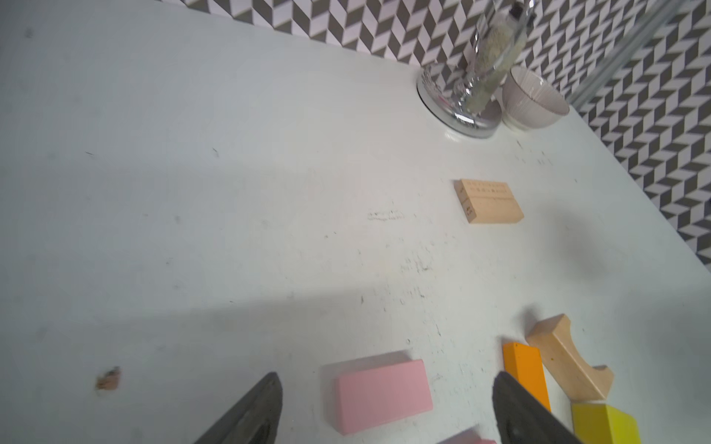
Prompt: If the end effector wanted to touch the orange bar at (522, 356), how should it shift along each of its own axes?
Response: Right: 11.5 cm; down: 8.1 cm; forward: 8.1 cm.

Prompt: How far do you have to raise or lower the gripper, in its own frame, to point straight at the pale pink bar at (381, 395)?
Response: Down: 6.5 cm.

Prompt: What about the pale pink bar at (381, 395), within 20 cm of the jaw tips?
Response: Yes.

